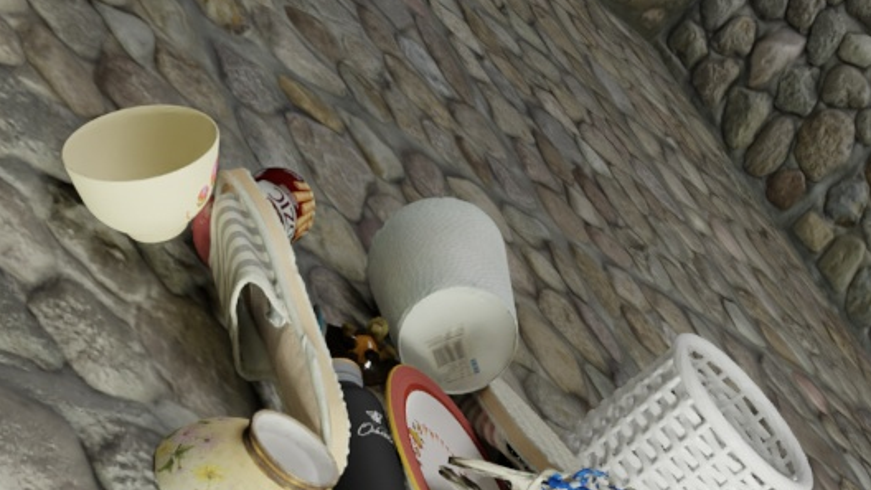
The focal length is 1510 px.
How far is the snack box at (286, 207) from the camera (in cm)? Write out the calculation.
Edge pixels: (188, 228), (314, 198)
Actual span: about 10.9 cm
Apparent span = sqrt((314 - 188)^2 + (228 - 198)^2) = 130 px
Depth = focal length * actual span / apparent span = 1510 * 10.9 / 130 = 126.6 cm
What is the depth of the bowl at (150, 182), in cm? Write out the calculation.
Edge pixels: (61, 158), (219, 158)
Actual span: about 12.0 cm
Apparent span = 219 - 61 = 158 px
Depth = focal length * actual span / apparent span = 1510 * 12.0 / 158 = 114.7 cm
